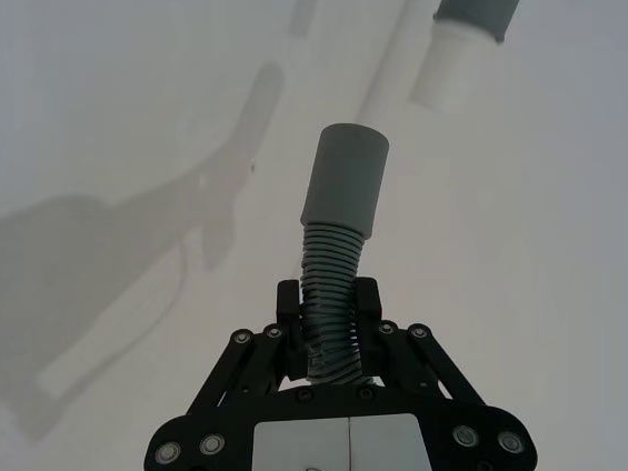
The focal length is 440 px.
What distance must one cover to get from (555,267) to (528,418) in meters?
0.124

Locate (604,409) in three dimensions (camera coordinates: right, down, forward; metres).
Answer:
(0.223, 0.134, 0.331)

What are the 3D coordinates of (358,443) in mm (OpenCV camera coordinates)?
(10, 48, 98)

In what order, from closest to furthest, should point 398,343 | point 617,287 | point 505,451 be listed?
1. point 505,451
2. point 398,343
3. point 617,287

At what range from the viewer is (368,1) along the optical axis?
0.548ft

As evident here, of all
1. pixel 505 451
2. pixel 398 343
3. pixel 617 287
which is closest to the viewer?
pixel 505 451

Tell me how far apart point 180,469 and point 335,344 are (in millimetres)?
76

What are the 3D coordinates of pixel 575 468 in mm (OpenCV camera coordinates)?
(206, 184, 338)

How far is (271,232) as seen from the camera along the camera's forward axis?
0.602ft

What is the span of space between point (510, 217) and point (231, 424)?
0.968 feet

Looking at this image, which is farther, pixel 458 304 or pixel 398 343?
pixel 458 304

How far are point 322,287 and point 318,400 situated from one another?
58 mm

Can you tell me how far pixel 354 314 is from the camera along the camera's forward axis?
162 mm

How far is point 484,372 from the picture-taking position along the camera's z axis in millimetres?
345

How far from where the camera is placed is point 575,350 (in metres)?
0.333

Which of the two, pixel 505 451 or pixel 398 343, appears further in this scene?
pixel 398 343

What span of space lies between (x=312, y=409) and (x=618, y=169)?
0.327m

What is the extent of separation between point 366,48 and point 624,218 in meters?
0.261

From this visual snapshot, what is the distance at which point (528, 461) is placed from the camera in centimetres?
9.8

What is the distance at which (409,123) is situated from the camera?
242 mm

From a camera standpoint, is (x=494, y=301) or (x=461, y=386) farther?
(x=494, y=301)

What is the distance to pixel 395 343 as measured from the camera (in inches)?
5.69

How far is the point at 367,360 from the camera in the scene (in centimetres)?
15.0
